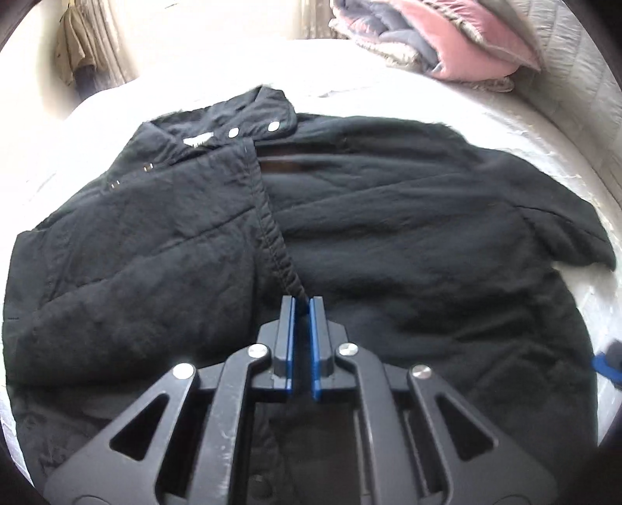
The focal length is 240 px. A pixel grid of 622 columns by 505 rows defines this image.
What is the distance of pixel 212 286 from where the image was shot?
0.127m

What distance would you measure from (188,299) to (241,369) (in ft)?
0.232

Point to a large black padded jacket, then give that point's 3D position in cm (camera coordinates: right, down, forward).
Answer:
(388, 217), at (6.0, -2.0, 15.8)

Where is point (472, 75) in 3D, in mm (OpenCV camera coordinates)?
(508, -509, 442)

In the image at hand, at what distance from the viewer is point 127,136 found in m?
0.337

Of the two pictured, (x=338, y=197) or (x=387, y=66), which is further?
(x=387, y=66)

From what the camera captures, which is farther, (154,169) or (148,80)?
(148,80)

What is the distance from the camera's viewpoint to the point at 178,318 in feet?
0.384

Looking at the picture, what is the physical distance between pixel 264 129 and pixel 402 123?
14.1cm

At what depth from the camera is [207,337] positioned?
0.368 ft

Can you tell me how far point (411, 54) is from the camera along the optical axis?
1.564ft

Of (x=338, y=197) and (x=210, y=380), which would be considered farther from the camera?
(x=338, y=197)

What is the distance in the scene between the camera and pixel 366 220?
0.156 m

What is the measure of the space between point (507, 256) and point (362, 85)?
1.343 ft

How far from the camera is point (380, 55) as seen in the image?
0.584 m

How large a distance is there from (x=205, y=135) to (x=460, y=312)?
0.284 m

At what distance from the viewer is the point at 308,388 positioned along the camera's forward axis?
3.96 inches

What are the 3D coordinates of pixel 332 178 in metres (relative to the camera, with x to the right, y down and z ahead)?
(0.024, -0.052, 0.181)
